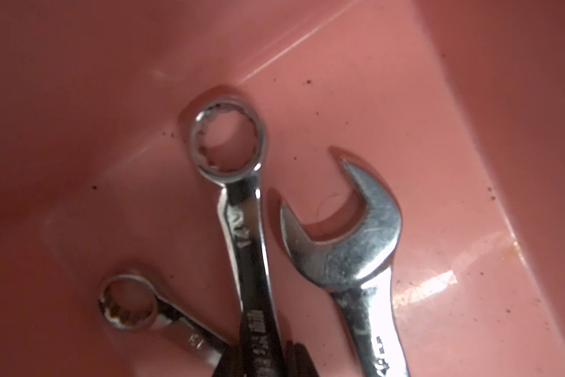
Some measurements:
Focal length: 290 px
### Is the closest approach of the TCP's axis to the wrench at (240, 210) within 2 centimetres?
1. No
2. Yes
1

### Need depth of the wrench at (240, 210) from the camera.
1. 8.4 centimetres
2. 18.1 centimetres
3. 85.4 centimetres
4. 39.4 centimetres
1

